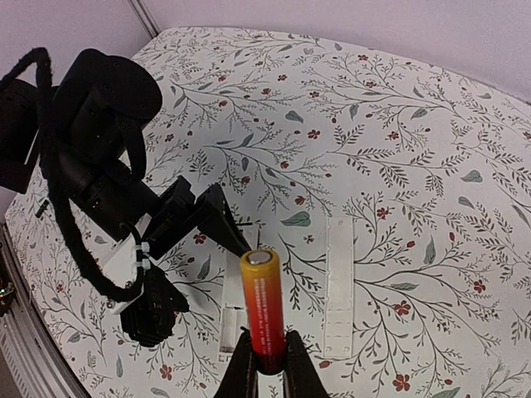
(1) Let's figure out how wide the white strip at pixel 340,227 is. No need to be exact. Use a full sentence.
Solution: In reality, the white strip at pixel 340,227 is 3 cm wide.
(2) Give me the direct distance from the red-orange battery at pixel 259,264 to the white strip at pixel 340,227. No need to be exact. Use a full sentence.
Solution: The estimated distance from the white strip at pixel 340,227 to the red-orange battery at pixel 259,264 is 24 cm.
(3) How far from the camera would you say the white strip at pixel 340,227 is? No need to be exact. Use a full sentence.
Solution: The white strip at pixel 340,227 appears at a camera distance of 30 cm.
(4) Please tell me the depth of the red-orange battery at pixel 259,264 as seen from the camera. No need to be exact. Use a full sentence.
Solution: The camera is separated from the red-orange battery at pixel 259,264 by 7 cm.
